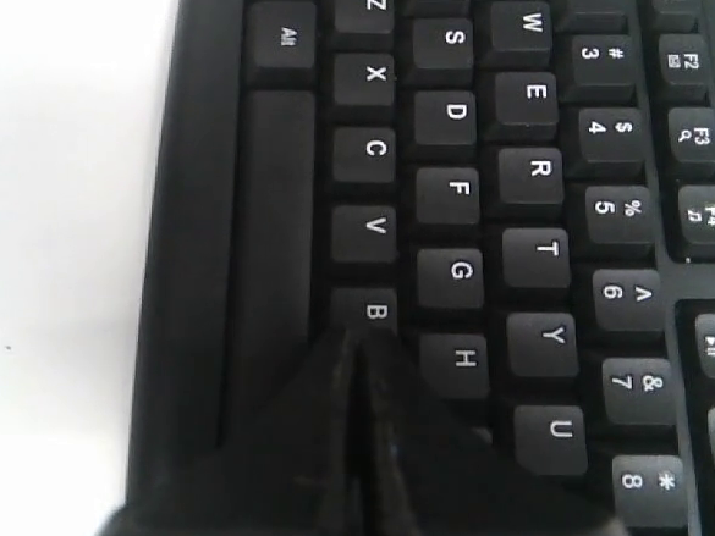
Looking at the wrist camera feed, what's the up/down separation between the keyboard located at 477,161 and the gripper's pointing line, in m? Up: 0.040 m
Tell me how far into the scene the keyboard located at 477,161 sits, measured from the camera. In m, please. 0.143 m
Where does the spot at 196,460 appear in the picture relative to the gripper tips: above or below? Below
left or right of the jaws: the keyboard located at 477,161 Right
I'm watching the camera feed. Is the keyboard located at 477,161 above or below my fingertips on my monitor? Above
